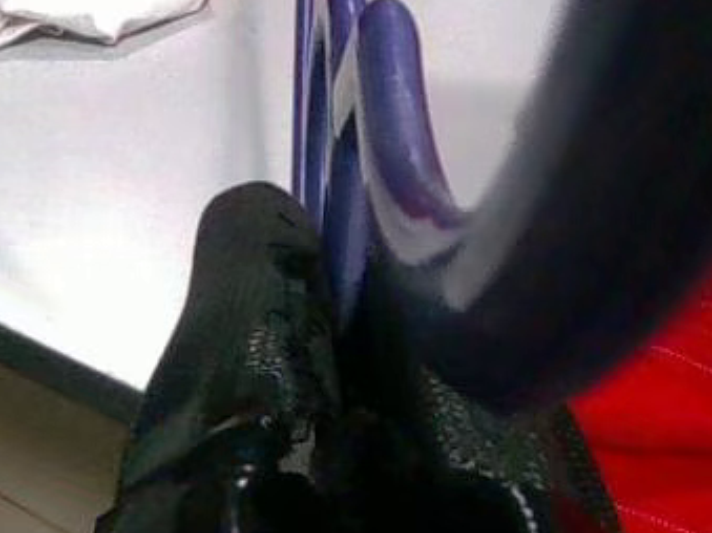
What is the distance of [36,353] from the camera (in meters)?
0.206

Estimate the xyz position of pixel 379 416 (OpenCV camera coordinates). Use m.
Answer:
(0.002, 0.011, 0.066)

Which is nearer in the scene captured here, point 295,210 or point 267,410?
point 267,410

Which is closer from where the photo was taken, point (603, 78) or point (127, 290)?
point (603, 78)

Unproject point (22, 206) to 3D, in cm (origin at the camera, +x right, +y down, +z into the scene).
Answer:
(-9.5, -1.7, 23.3)

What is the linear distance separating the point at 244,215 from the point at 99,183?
0.176 m

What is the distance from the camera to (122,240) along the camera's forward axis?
0.232 metres

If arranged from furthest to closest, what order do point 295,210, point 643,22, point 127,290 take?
point 127,290
point 295,210
point 643,22

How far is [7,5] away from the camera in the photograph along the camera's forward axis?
0.890 ft

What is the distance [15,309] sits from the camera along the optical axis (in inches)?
8.27

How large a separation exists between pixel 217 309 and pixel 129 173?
0.193 metres

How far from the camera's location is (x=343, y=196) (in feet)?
0.256

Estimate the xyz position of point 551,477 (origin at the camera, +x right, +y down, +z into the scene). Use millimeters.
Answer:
(14, 15, 64)

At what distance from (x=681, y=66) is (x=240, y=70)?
263 mm

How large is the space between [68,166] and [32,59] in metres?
0.058

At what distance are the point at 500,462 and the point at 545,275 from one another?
0.64 inches

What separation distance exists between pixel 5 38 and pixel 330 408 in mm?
260

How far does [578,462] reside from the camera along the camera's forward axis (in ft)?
0.218

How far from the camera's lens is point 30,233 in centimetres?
22.7

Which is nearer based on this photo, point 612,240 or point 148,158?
point 612,240

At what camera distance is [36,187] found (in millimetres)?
238

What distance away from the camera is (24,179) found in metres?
0.239

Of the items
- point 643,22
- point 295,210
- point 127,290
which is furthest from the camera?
point 127,290
